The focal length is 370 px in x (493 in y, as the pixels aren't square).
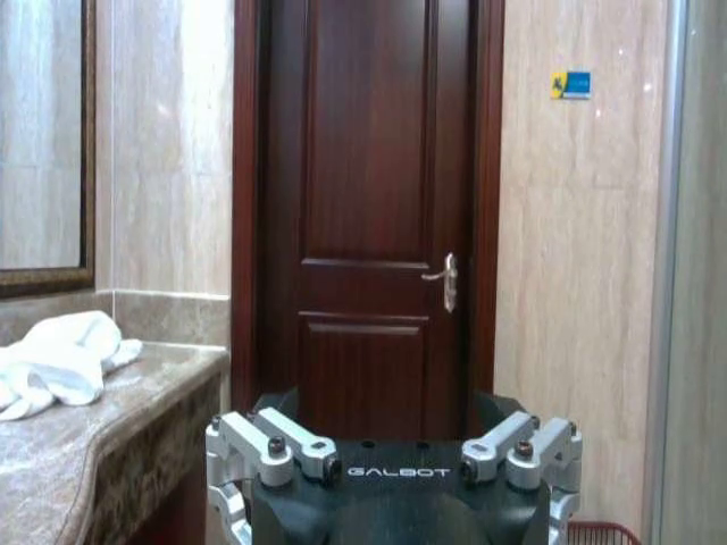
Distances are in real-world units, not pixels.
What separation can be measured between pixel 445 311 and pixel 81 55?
47.65 inches

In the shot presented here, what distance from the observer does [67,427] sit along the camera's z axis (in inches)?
24.54

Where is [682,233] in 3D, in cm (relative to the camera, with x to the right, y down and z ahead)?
(94.1, -9.3, 111.5)

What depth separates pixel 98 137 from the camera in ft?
3.709

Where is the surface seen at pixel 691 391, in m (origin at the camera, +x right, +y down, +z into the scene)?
(0.965, 0.263, 1.111)

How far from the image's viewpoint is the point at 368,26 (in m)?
1.245

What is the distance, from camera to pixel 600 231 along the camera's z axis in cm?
116.7

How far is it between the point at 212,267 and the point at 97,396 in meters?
0.482

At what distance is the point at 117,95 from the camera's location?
3.801 ft

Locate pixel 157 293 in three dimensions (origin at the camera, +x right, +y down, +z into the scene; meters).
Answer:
(-0.660, 0.044, 1.153)

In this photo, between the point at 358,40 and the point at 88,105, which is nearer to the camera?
the point at 88,105

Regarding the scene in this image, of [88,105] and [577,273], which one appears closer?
[88,105]

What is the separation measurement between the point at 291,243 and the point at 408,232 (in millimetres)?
397

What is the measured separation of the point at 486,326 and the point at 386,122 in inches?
23.60

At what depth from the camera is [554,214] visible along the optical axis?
45.94 inches

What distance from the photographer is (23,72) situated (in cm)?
113.2

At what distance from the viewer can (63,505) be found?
1.460 feet

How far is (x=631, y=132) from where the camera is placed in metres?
1.165

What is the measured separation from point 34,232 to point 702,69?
2046 mm

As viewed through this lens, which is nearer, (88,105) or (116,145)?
(88,105)

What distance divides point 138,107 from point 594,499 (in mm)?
1716
